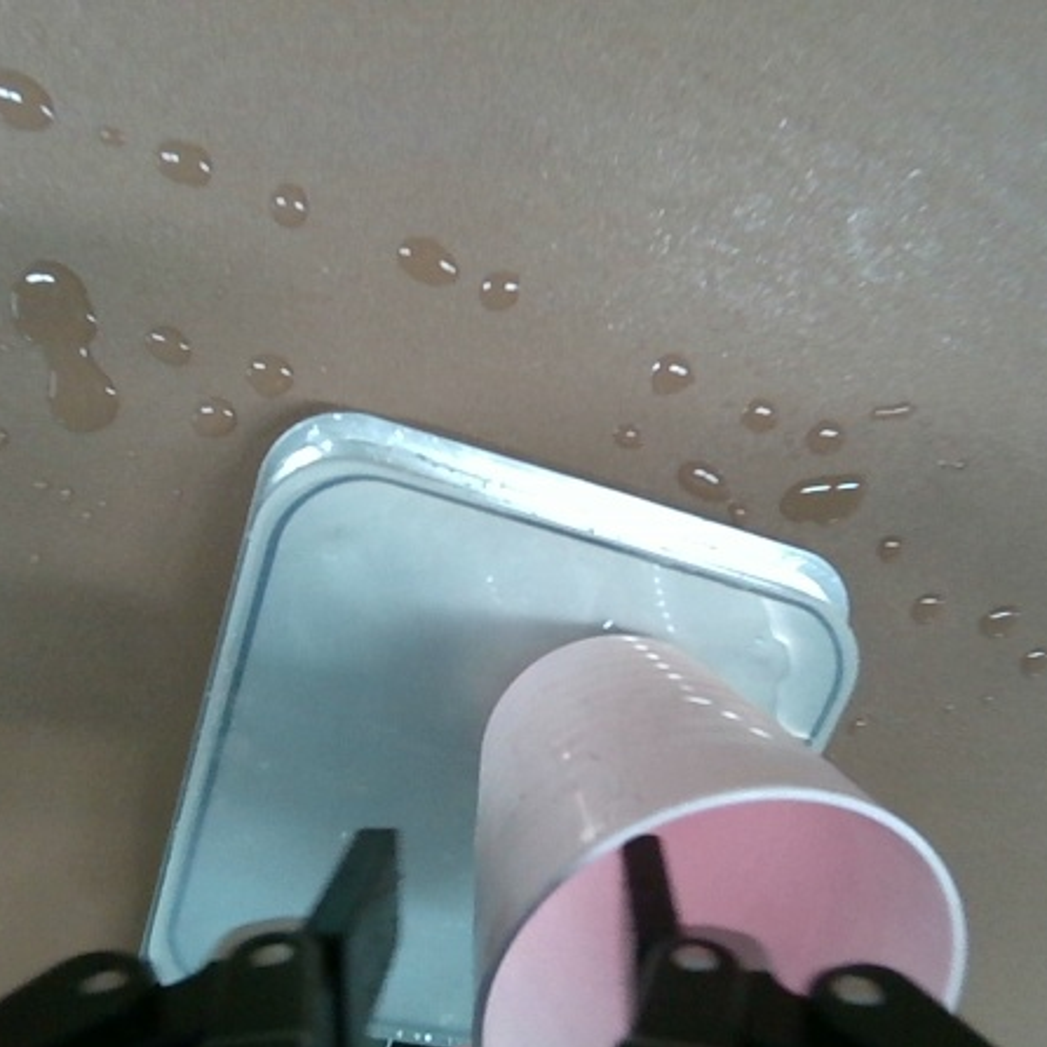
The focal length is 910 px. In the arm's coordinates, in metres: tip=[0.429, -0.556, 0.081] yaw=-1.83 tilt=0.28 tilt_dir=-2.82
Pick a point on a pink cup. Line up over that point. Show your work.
Pink cup: pixel (616, 740)
Spot straight below the gripper: (506, 917)
Gap right in the picture ≈ 0.019 m
Gap up in the picture ≈ 0.038 m
Picture right, in the arm's axes = (cos(yaw), sin(yaw)) = (cos(-1.83), sin(-1.83)) = (-0.256, -0.967)
Picture up, in the arm's axes = (-sin(yaw), cos(yaw)) = (0.967, -0.256)
Move = gap right × picture right + gap up × picture up = 0.019 × (-0.256, -0.967) + 0.038 × (0.967, -0.256) = (0.032, -0.028) m
New position = tip + move = (0.429, -0.556) + (0.032, -0.028) = (0.461, -0.584) m
Distance to move = √(0.032² + (-0.028)²) = 0.043 m
Lined up already (within 0.02 m)? 0.043 ≥ 0.02, so no
